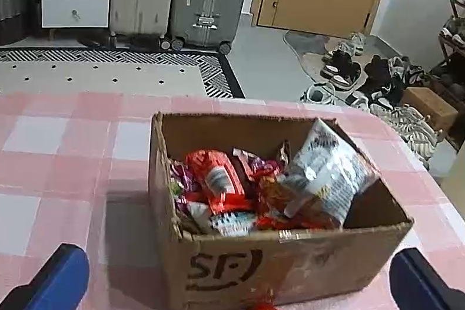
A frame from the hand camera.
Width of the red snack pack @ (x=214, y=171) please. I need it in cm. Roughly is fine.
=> 4 cm.
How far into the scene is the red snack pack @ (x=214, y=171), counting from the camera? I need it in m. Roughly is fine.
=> 0.35 m.
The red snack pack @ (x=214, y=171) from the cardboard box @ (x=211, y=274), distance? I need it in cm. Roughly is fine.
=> 11 cm.
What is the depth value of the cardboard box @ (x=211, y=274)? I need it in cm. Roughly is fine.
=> 27 cm.
